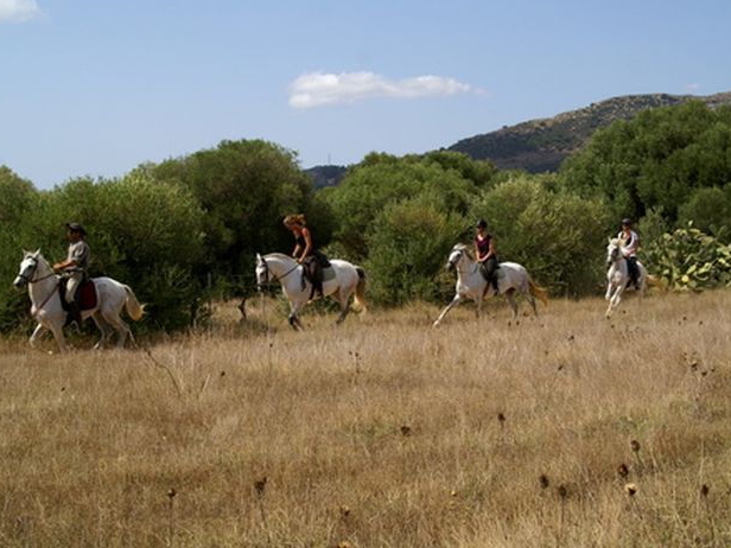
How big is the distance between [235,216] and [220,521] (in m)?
24.8

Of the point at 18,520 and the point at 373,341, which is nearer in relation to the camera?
the point at 18,520

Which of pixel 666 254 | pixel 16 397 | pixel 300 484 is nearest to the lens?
pixel 300 484

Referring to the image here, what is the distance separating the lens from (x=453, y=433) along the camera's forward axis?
747cm

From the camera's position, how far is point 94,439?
763cm

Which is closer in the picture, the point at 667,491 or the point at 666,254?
the point at 667,491

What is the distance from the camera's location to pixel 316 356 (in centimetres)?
1153

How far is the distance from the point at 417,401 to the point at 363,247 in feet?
84.9

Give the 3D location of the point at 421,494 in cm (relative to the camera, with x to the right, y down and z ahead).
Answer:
(40, 156, 576)

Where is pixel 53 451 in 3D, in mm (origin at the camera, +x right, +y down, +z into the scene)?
(-2737, 1560, 7225)

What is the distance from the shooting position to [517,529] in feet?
15.9

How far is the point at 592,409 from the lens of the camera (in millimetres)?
7975

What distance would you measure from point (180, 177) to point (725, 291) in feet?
65.5

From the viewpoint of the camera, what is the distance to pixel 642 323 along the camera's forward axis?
1553 cm

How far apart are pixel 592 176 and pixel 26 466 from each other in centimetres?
3415

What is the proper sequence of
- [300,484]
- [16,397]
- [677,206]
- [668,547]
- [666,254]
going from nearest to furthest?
[668,547]
[300,484]
[16,397]
[666,254]
[677,206]

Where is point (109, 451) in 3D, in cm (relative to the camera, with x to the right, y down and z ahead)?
(-227, 158, 729)

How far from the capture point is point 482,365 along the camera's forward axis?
10.6m

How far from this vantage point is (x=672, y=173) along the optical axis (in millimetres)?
33671

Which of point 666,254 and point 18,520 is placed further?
point 666,254

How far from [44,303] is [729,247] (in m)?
21.9

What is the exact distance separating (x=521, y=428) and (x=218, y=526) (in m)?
3.20

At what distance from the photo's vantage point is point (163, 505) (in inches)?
232
